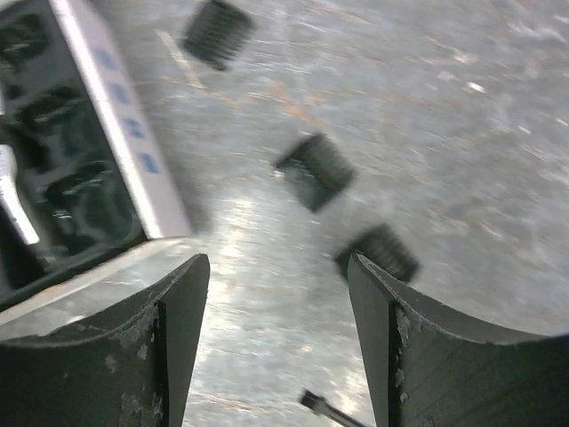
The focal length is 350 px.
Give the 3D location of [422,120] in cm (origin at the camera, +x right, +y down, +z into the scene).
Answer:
(10.5, -7.1, 26.0)

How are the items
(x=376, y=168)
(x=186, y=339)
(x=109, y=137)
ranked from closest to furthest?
(x=186, y=339) → (x=109, y=137) → (x=376, y=168)

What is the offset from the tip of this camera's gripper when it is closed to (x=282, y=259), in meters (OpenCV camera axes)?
(0.002, 0.014, 0.123)

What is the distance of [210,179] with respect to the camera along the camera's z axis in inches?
11.06

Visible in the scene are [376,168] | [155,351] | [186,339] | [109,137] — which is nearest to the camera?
[155,351]

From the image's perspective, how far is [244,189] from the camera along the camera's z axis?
0.28 m

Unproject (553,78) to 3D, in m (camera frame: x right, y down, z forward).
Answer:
(0.196, -0.098, 0.249)

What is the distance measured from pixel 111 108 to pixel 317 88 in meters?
0.15

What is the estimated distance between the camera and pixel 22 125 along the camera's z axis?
0.25 m

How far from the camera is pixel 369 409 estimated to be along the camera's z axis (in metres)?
0.26

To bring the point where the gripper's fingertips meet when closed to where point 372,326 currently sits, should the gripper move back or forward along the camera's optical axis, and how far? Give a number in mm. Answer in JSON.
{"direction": "back", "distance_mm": 36}

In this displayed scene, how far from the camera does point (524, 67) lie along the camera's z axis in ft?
0.83

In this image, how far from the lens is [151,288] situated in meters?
0.10

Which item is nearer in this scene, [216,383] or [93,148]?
[93,148]

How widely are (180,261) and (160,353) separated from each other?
0.653 feet

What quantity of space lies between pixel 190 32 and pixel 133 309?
25.9 cm

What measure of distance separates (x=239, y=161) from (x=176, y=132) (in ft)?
0.20

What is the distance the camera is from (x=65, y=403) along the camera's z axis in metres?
0.06

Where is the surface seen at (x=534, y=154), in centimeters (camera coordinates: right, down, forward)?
(18.3, -4.4, 25.0)

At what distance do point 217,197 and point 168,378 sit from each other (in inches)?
7.63

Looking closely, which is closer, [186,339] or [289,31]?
[186,339]

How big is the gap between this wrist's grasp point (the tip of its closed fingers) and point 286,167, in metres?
0.13

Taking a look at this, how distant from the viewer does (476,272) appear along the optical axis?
0.25m

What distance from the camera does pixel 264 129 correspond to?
27.6cm

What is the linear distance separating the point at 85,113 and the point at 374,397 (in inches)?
9.79

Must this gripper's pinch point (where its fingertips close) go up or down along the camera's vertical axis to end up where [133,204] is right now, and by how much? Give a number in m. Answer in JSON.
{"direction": "up", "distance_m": 0.027}

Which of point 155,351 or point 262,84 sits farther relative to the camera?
point 262,84
